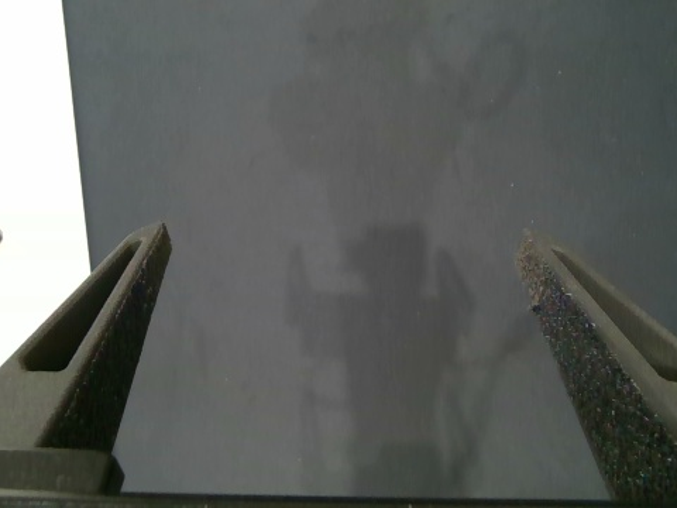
What depth would a depth sensor at the camera report for point x=79, y=409?
About 71mm from the camera.
Give me the range from the camera to point x=81, y=203.
360mm from the camera.
What's the distance from my viewpoint to point x=178, y=400?
It's about 364mm away.
What distance separates point x=423, y=425 from the camera?
Its depth is about 344mm.
What distance separates point x=423, y=425 from point x=366, y=123?
226mm or so.
Estimate how far from the lens point x=652, y=246 is.
319mm.
Along the viewing direction, how far away is point x=366, y=123?
Somewhere near 331mm.
Find the depth of point x=641, y=21.
The camera is 309mm from point x=641, y=21.
